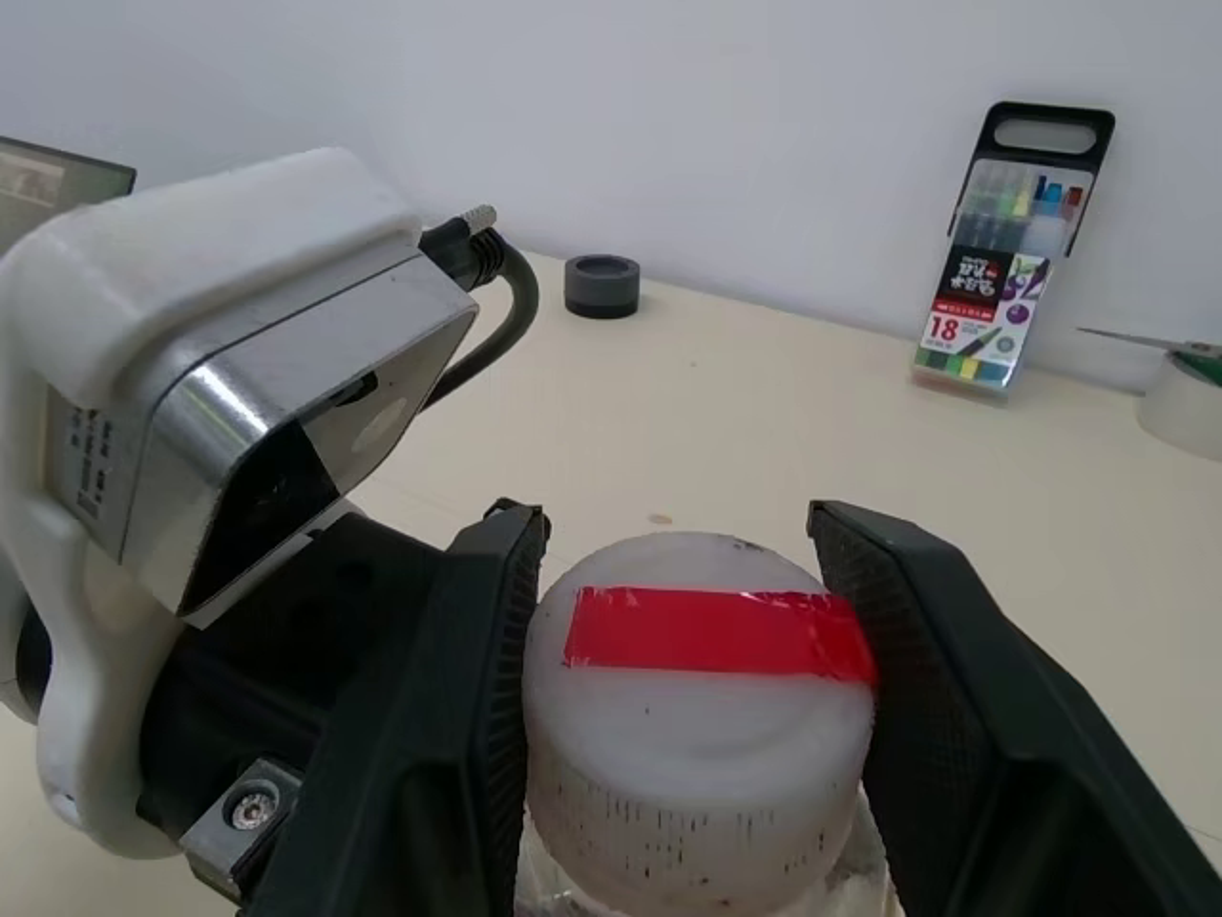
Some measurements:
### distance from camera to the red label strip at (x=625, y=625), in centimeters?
around 7.7 cm

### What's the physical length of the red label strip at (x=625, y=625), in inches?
around 1.2 in

